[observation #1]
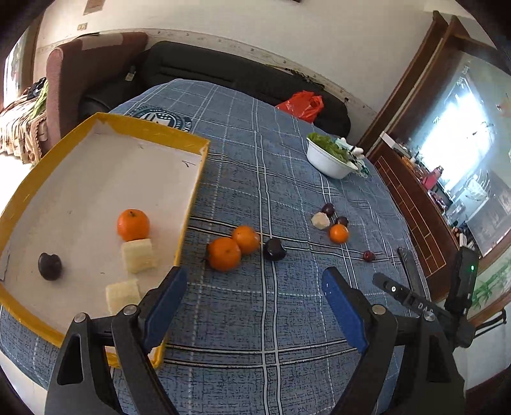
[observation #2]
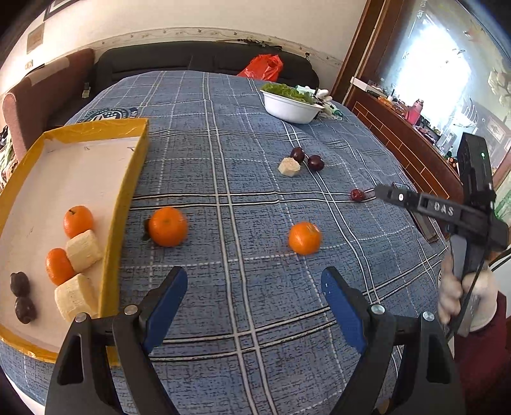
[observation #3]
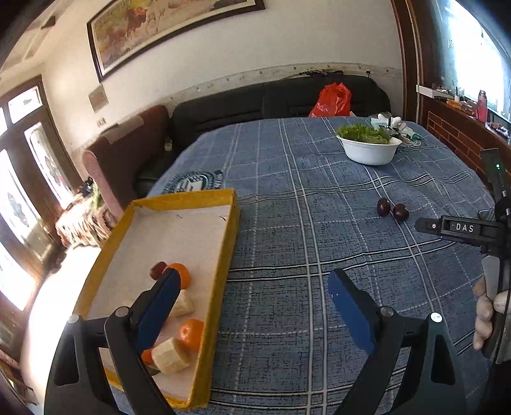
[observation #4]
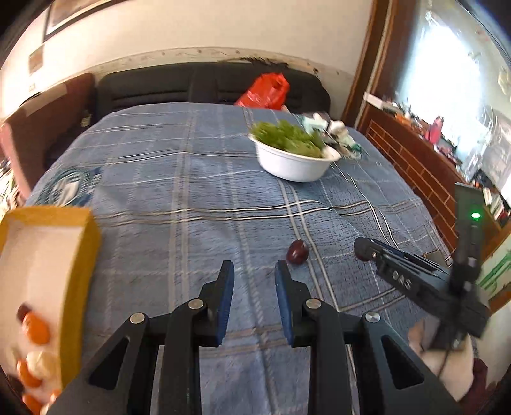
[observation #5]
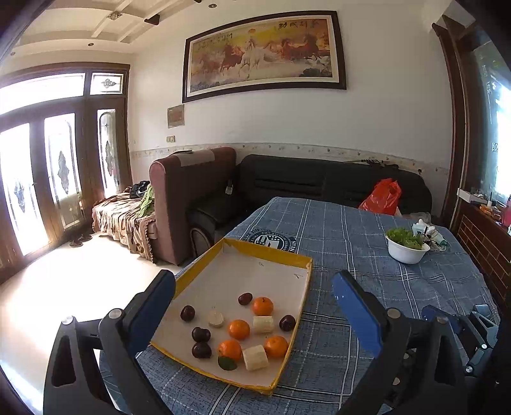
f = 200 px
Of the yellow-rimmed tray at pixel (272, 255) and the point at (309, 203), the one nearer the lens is the yellow-rimmed tray at pixel (272, 255).
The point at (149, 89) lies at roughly 219 cm from the camera.
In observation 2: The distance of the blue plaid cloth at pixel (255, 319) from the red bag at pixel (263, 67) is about 119 cm.
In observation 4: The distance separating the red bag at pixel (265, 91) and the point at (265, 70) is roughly 49 cm.
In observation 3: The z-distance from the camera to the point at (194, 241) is 30 cm.
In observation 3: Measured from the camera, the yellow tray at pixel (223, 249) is 24 cm away.
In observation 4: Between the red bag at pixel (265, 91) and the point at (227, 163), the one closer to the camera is the point at (227, 163).
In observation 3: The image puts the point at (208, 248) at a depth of 29 cm.
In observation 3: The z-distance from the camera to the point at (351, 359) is 14 cm.
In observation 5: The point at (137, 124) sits 250 cm from the camera.
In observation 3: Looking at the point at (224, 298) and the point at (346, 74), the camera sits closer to the point at (224, 298).
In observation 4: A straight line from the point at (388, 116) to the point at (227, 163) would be 115 cm long.
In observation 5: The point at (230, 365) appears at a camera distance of 21 cm.
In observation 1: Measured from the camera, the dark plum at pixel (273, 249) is 24 cm away.
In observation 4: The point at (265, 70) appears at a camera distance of 114 cm.
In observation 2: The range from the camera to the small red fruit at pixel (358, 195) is 28 cm.
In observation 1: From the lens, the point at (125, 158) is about 25 cm away.
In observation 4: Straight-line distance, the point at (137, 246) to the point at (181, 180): 12 cm.
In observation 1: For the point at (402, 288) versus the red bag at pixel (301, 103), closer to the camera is the point at (402, 288).
